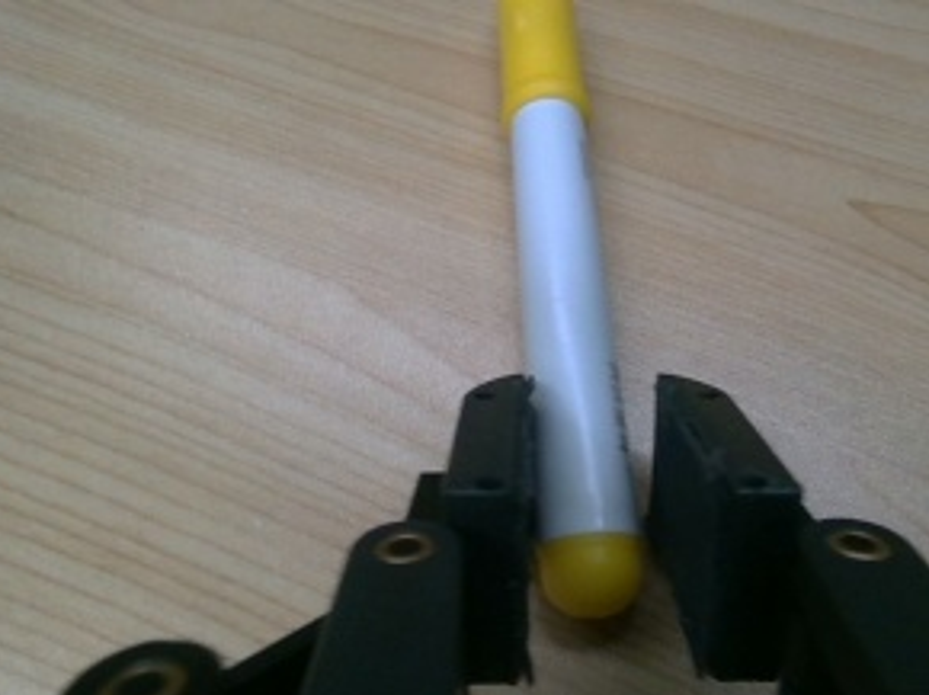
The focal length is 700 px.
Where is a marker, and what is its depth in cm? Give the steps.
Pixel: (571, 321)
Opposite edges: (522, 312), (609, 305)
Apparent size = √((609 − 522)² + (312 − 305)²) = 87 px
Real size ≈ 1.2 cm
Depth = focal length × real size ÷ apparent size = 700 × 1.2 ÷ 87 = 9.7 cm
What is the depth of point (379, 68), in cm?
15.2
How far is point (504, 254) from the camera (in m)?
0.131
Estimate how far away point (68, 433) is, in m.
0.115
